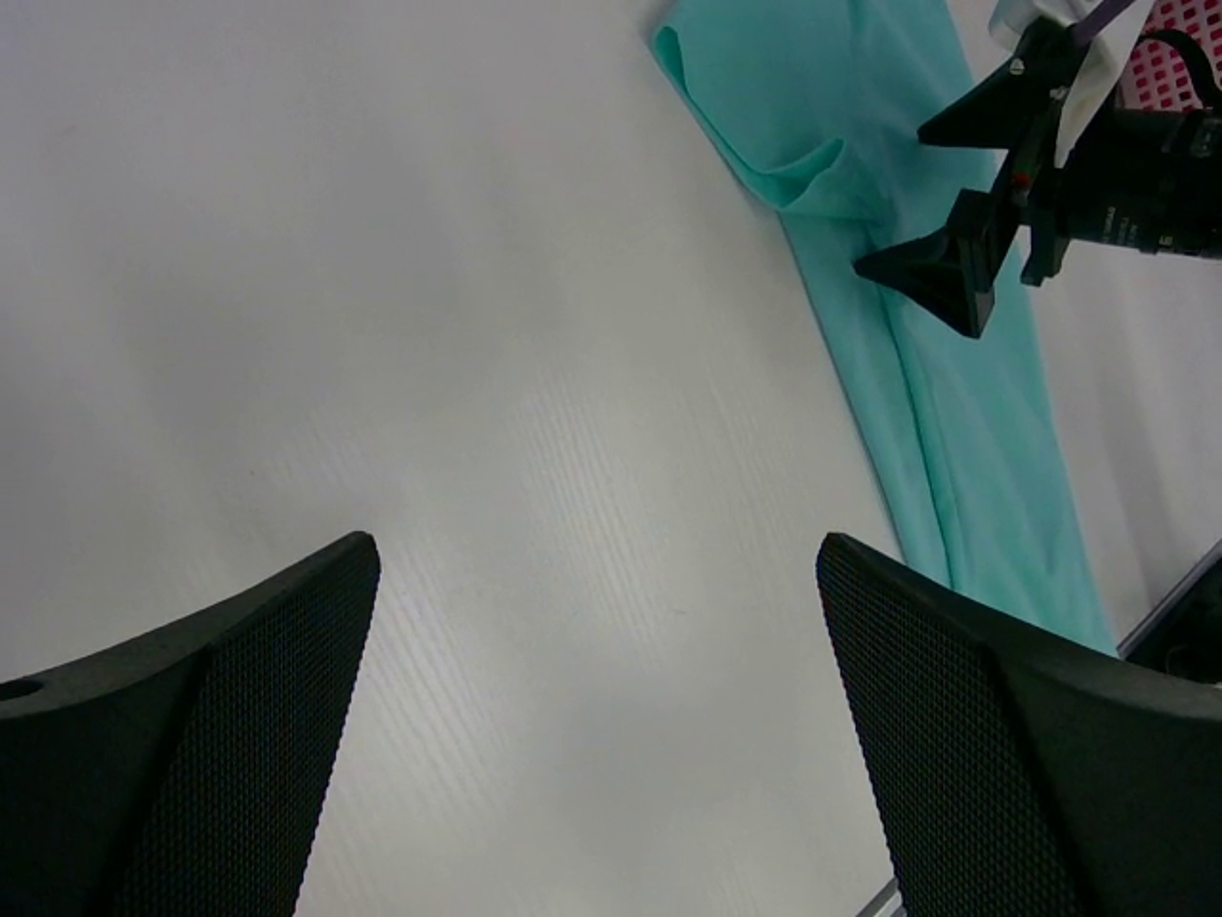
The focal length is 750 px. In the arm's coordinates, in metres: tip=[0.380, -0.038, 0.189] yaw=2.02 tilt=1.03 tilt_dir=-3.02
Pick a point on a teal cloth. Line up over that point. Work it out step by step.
Teal cloth: at (812, 94)
Where the gripper would land: (394, 534)
Offset right in the image ≈ 0.217 m
Offset up in the image ≈ 0.237 m
Image right, in the arm's axes = (cos(yaw), sin(yaw)) = (cos(2.02), sin(2.02)) = (-0.434, 0.901)
Image up, in the arm's axes = (-sin(yaw), cos(yaw)) = (-0.901, -0.434)
Move = offset right × image right + offset up × image up = 0.217 × (-0.434, 0.901) + 0.237 × (-0.901, -0.434) = (-0.308, 0.093) m
Target = tip + move = (0.380, -0.038) + (-0.308, 0.093) = (0.072, 0.055) m
Distance to move = √((-0.308)² + 0.093²) = 0.322 m
Already lined up (within 0.02 m)? 0.322 ≥ 0.02, so no
